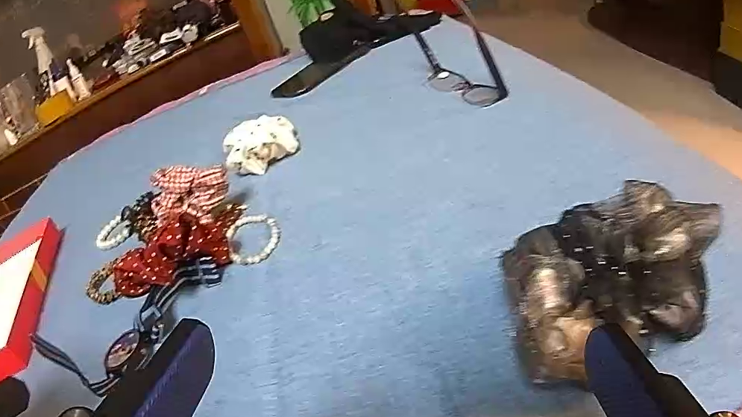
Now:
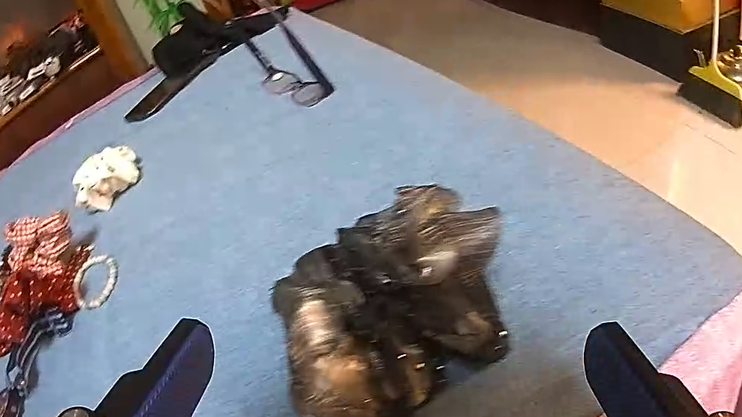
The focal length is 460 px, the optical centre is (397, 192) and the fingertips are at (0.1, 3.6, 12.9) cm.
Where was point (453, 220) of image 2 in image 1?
[689, 208]
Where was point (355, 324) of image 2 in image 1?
[583, 294]
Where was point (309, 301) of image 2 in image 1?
[545, 269]
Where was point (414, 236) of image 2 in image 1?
[651, 220]
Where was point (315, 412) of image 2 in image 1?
[552, 365]
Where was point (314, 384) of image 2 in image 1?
[547, 342]
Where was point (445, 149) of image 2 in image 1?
[627, 160]
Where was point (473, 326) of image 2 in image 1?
[685, 303]
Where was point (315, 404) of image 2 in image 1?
[553, 358]
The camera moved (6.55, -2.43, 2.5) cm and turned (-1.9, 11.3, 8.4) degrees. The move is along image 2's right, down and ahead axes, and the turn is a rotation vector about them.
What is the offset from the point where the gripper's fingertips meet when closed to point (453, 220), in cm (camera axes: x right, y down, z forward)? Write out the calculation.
In image 1: (689, 208)
Lens distortion: too large to triangulate
Depth by eye ≈ 16.0 cm
Right of the camera = (x - centre x) * depth / focal length = (453 - 397) * 16.0 / 460 = 1.9 cm
Down from the camera = (y - centre y) * depth / focal length = (220 - 192) * 16.0 / 460 = 1.0 cm
Offset = (right, down, depth) - fingertips = (1.9, 1.0, 16.0) - (0.1, 3.6, 12.9) = (1.8, -2.6, 3.1) cm
Would closing now pinch that exact spot? no
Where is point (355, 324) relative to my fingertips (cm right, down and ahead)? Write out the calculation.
In image 1: (583, 294)
Lens distortion: too large to triangulate
Depth by eye ≈ 16.8 cm
Right of the camera ≈ -1.6 cm
Down from the camera ≈ 5.0 cm
Offset = (right, down, depth) - fingertips = (-1.6, 5.0, 16.8) - (0.1, 3.6, 12.9) = (-1.7, 1.4, 3.9) cm
Would closing now pinch that exact spot? no
